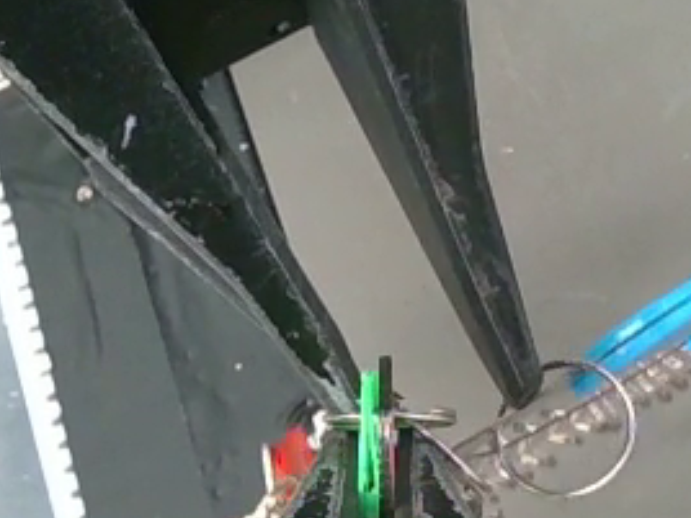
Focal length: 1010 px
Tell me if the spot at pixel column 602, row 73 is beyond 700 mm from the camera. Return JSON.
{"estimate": false}

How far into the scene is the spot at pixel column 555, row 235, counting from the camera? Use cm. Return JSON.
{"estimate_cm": 41.0}

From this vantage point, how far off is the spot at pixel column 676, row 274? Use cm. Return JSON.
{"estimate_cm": 39.4}

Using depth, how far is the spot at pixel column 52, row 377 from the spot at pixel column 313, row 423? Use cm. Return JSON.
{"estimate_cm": 11.8}

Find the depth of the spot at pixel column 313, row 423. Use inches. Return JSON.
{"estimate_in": 16.2}

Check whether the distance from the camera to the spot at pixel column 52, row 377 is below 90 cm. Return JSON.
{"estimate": true}

